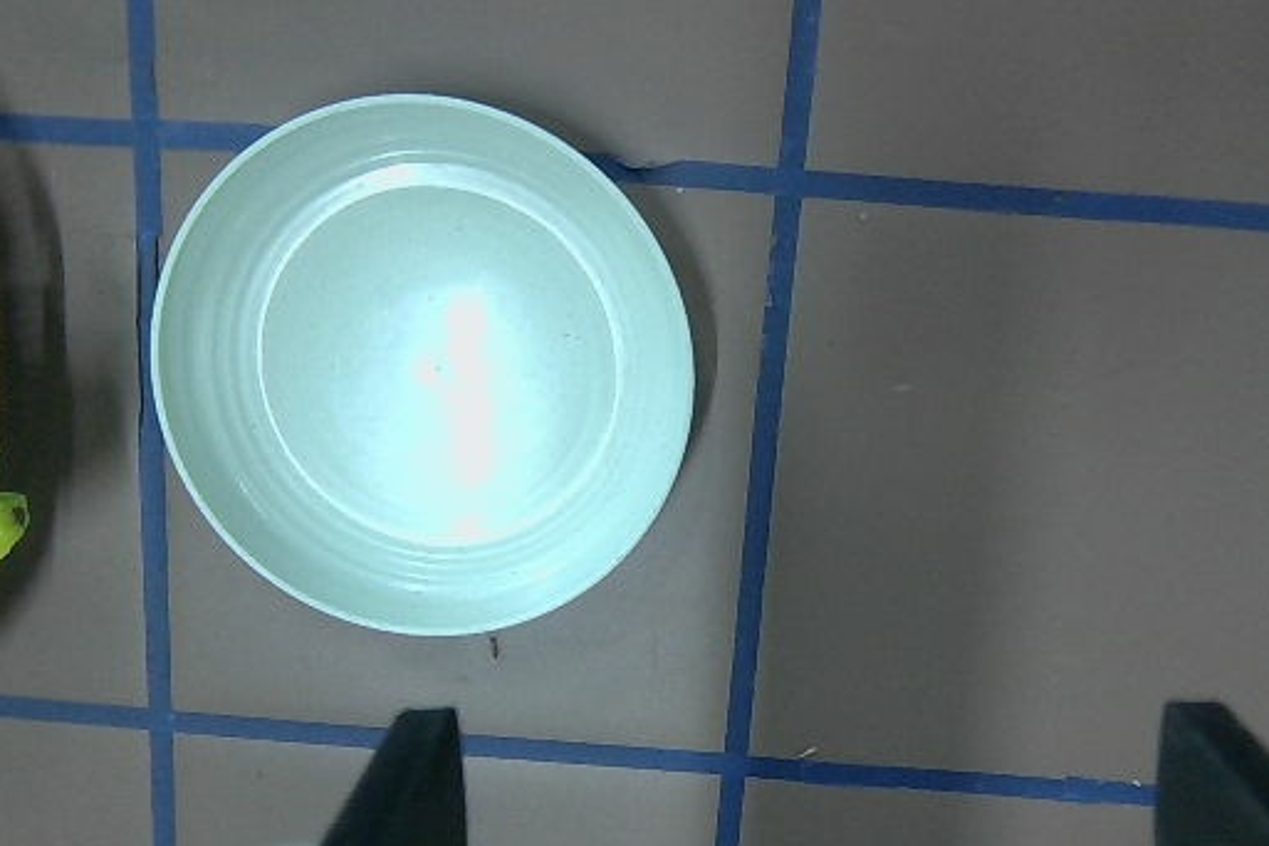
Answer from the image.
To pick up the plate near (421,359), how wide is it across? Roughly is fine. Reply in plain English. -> The plate near (421,359) measures 20 cm across.
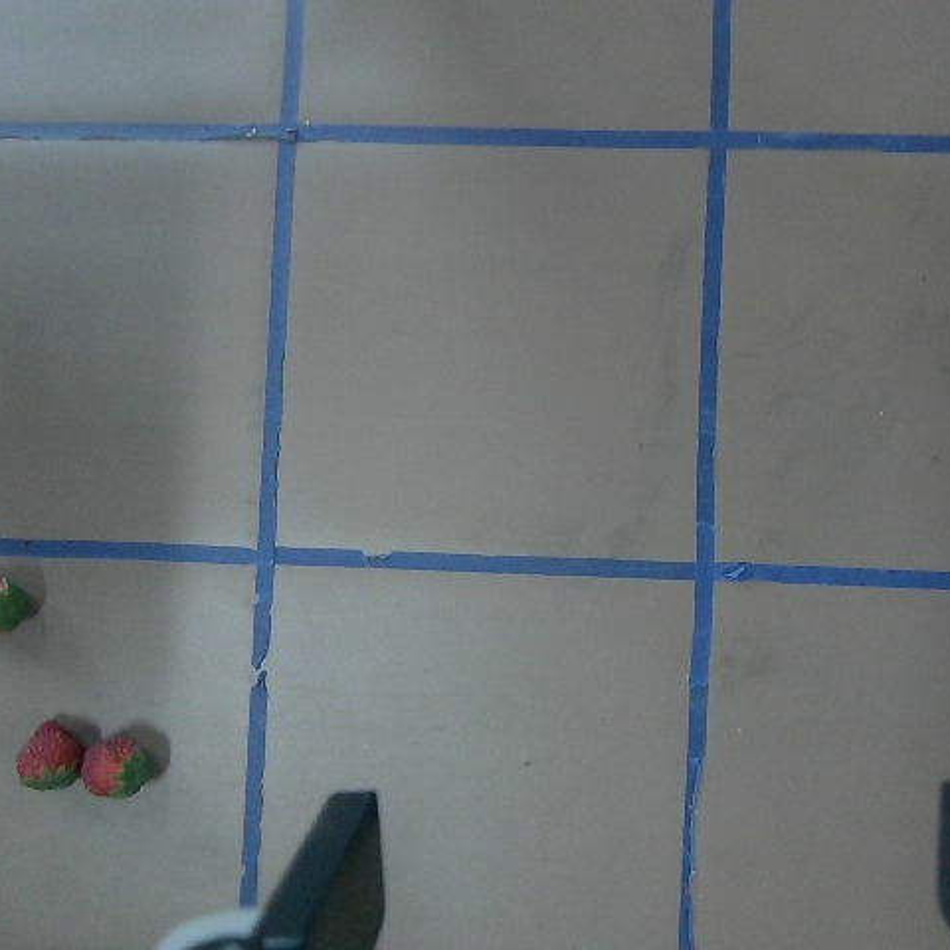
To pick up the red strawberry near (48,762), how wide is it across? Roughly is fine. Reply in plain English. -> The red strawberry near (48,762) measures 3 cm across.
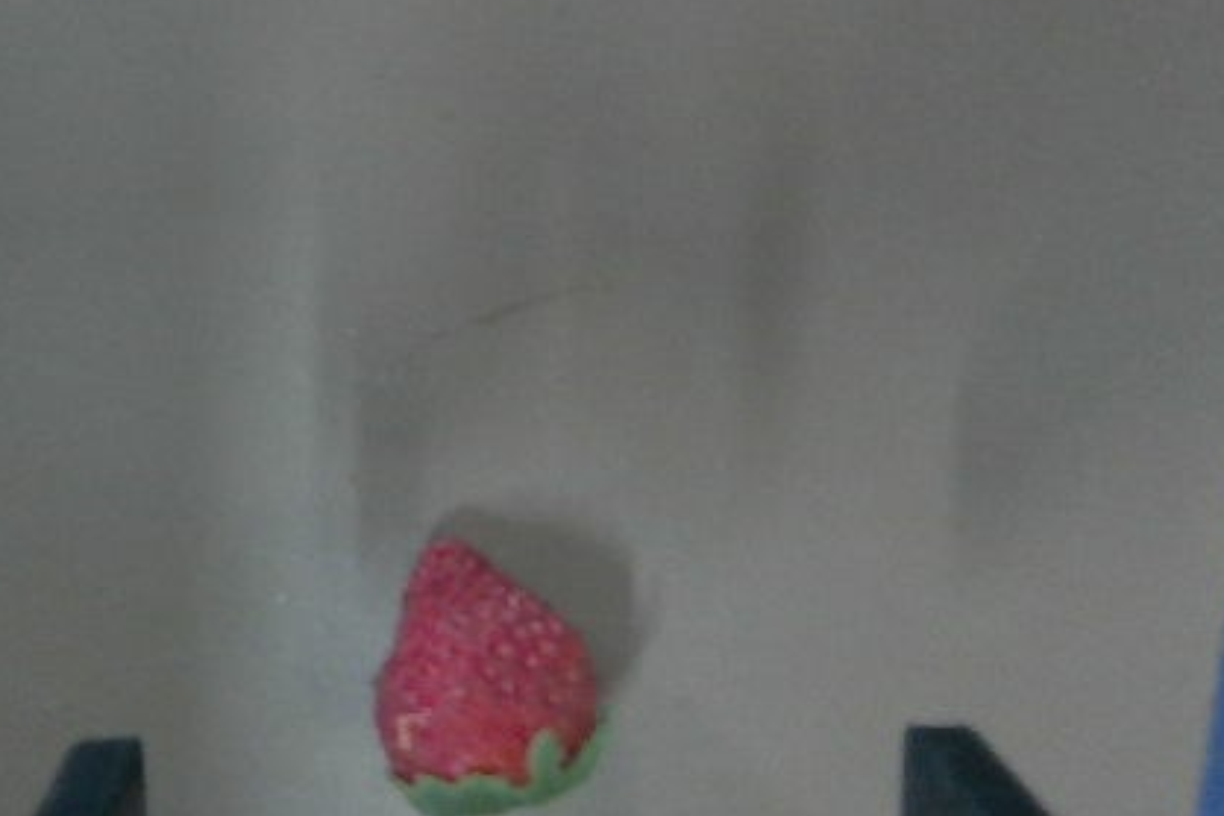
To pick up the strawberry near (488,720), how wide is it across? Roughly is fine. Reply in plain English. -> The strawberry near (488,720) measures 3 cm across.
